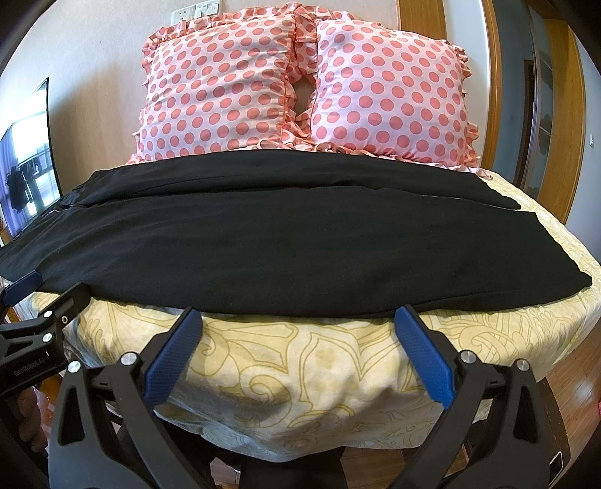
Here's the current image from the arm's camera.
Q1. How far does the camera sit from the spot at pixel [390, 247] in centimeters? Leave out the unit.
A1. 15.3

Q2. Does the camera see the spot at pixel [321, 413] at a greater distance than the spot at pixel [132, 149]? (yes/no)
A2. no

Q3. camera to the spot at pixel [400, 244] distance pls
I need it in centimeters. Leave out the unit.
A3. 15.5

